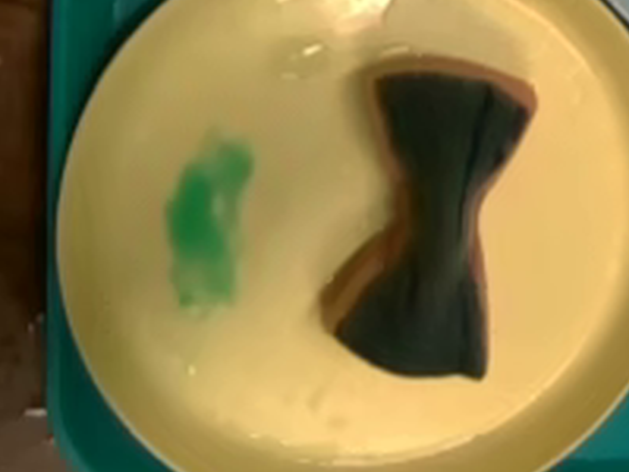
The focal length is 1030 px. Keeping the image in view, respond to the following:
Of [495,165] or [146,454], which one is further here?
[146,454]

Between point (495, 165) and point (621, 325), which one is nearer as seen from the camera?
point (495, 165)

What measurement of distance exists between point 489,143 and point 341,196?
2.08 inches

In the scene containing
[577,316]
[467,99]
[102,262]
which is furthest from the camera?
[577,316]

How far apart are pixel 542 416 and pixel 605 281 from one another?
0.050 meters

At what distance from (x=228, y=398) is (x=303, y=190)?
0.229ft

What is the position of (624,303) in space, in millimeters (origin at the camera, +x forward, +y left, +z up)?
(330, -103, -23)

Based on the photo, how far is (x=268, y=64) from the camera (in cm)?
30.4

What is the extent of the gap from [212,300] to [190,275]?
10mm

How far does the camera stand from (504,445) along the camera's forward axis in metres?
0.337

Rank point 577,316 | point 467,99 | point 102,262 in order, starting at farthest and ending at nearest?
point 577,316
point 102,262
point 467,99

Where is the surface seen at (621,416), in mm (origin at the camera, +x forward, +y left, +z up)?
(353, -110, -65)

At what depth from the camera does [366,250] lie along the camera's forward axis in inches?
12.48

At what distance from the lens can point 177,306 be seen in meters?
0.321

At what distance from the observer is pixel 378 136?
313 millimetres

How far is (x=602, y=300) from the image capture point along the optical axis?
33.4 cm

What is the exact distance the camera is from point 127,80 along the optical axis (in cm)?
29.1

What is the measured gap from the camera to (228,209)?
31.5cm

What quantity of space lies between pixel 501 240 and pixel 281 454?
9.8 cm

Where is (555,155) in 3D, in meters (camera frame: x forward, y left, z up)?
(0.320, -0.077, 0.026)

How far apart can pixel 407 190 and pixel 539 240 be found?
58 millimetres

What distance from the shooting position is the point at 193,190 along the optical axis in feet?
1.023

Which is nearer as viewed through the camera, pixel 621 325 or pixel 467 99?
pixel 467 99
